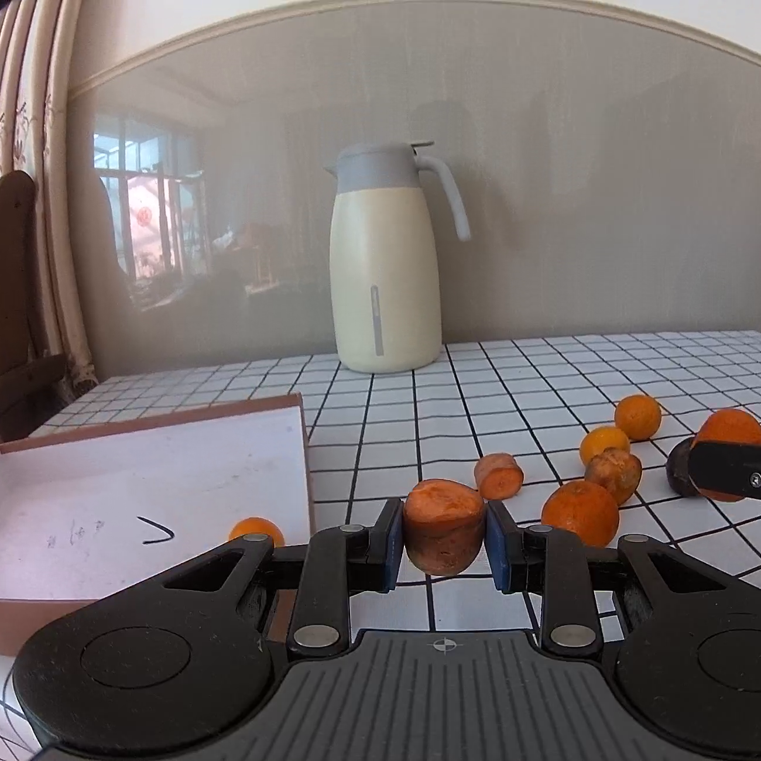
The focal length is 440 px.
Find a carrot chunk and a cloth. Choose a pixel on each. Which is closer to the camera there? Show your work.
Carrot chunk: at (444, 530), depth ≈ 13.3 cm
Cloth: at (739, 375), depth ≈ 45.3 cm
Depths: 13.3 < 45.3
Answer: carrot chunk
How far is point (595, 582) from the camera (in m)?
0.09
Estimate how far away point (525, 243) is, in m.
0.60
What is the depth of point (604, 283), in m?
0.62
